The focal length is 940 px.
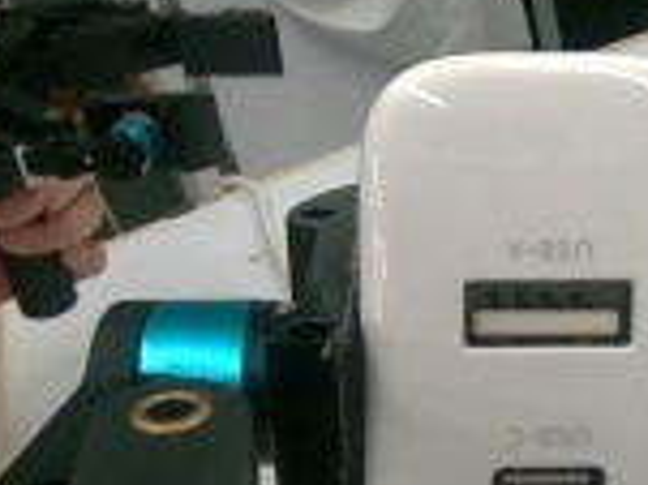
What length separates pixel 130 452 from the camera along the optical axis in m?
0.072

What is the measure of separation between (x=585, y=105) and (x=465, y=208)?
1.5cm

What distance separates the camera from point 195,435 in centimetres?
7.4

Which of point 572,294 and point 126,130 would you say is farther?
point 126,130

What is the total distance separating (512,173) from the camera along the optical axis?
8.7 centimetres

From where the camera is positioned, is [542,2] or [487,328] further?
[542,2]

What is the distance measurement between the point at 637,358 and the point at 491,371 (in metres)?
0.014

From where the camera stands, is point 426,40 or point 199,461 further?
point 426,40

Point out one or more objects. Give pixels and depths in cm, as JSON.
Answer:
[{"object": "charger", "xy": [542, 358], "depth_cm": 8.7}]

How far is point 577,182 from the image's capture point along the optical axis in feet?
0.281

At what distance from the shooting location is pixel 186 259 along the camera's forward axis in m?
0.573

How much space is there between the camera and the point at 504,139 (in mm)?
86

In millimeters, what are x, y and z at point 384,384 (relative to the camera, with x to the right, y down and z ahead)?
(6, 14, 89)

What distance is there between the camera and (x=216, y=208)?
25.66 inches

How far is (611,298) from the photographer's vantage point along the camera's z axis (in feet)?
0.282

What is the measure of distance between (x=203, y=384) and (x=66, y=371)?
41.7 cm

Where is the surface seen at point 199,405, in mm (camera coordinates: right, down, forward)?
(-10, 14, 78)

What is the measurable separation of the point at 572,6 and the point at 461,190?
6.477 ft
